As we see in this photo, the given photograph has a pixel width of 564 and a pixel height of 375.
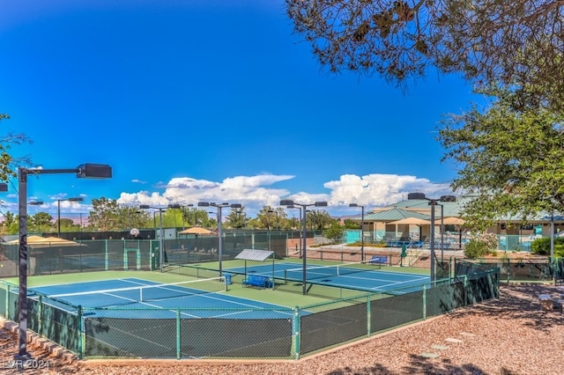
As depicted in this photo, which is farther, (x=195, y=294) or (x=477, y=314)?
(x=195, y=294)

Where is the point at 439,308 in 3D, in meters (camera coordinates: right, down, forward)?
(4.74, 3.65, 14.42)

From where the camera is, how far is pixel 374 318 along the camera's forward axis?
12.0m

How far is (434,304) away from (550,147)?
5493mm

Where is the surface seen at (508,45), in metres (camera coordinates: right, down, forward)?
(4.08, -2.57, 8.64)

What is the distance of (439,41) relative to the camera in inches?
351

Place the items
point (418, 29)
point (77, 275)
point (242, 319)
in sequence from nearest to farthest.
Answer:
1. point (418, 29)
2. point (242, 319)
3. point (77, 275)

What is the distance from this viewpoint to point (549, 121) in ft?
41.8

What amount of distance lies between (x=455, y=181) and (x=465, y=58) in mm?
8242

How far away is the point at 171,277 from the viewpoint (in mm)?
28625

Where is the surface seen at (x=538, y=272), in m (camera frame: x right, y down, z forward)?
(11.70, 3.87, 21.78)

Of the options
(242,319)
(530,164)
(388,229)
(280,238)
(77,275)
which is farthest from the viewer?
(388,229)

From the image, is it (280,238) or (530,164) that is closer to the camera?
(530,164)

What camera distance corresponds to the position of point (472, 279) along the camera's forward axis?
1608 centimetres

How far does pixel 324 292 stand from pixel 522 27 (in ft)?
51.2

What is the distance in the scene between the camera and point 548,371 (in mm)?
8938

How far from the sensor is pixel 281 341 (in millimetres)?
10219

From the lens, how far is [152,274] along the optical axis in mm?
30484

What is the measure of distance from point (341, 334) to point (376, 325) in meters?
1.40

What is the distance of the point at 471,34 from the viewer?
28.0 ft

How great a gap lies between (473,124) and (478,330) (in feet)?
23.5

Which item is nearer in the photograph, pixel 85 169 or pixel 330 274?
pixel 85 169

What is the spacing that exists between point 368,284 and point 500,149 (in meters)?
13.5
